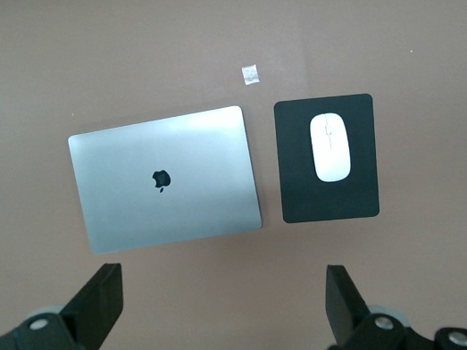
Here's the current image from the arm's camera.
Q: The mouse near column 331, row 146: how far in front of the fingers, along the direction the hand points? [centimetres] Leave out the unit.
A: 41.6
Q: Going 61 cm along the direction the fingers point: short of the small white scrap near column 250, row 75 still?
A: no
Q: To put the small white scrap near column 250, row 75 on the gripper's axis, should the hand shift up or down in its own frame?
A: up
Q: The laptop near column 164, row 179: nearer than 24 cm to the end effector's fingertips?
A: no
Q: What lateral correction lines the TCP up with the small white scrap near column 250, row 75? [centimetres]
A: 1.6 to the right
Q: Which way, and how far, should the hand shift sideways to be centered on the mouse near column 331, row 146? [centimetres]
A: 15.1 to the right
